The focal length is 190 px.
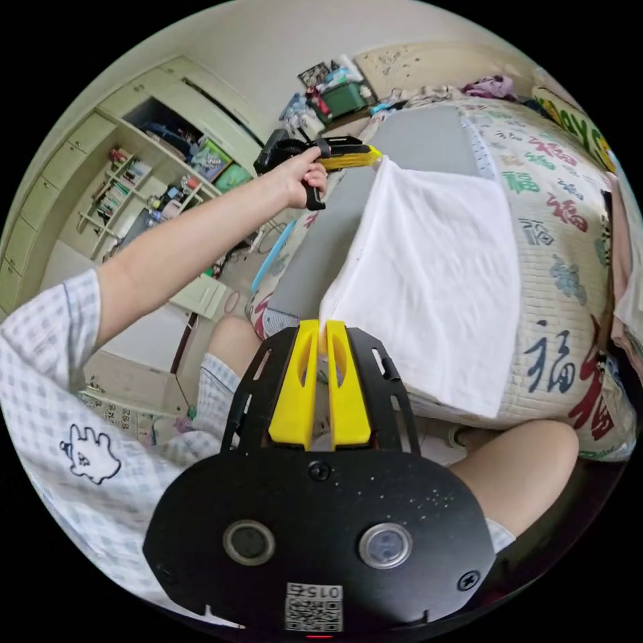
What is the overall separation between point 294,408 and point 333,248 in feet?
1.450

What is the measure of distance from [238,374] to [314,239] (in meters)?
0.425

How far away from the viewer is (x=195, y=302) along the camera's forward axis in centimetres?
198.7

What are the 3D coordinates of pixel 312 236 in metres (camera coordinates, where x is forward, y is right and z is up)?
(0.510, -0.034, 0.267)

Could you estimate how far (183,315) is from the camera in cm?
238.4

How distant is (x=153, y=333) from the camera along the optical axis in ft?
6.645

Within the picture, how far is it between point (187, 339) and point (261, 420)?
3182mm

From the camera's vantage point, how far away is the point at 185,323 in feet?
8.020

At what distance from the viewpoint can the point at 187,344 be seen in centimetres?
240.1

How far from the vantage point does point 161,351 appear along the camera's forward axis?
2181 millimetres

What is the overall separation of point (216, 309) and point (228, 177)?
175.8cm

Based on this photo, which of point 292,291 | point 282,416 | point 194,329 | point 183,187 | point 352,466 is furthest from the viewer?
point 194,329

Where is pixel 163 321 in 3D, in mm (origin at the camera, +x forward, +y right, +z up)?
(2123, -2289, 116)

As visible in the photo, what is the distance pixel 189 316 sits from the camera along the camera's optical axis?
8.092 ft

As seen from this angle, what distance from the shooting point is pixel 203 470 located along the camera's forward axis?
0.136ft

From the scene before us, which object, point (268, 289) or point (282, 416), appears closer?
point (282, 416)

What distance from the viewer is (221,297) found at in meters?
2.237

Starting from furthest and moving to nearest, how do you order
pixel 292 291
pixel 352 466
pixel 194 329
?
pixel 194 329 → pixel 292 291 → pixel 352 466

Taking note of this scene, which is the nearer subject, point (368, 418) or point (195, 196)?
point (368, 418)

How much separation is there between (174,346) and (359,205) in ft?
10.129

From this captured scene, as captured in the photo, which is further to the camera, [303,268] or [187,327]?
[187,327]

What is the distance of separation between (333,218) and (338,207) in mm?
58

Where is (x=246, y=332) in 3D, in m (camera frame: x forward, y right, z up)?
(0.575, -0.247, -0.010)
